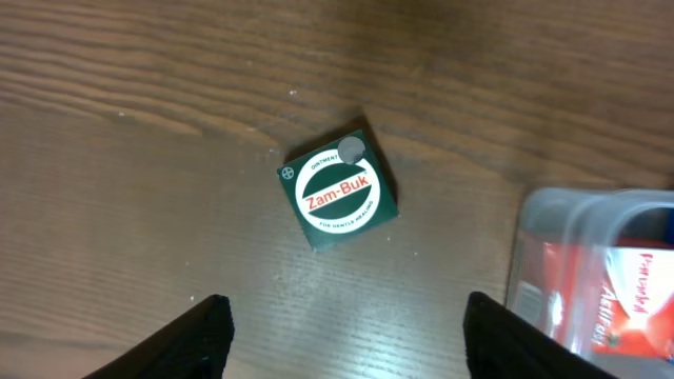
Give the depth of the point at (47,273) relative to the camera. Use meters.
I'd estimate 0.280m.
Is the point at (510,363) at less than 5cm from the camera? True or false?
False.
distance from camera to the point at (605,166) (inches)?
9.3in from the camera.
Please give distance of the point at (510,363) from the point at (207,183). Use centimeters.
23.7cm or so.
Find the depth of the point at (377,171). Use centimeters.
That's 22.5cm.
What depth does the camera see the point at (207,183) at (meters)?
Depth: 0.261m.
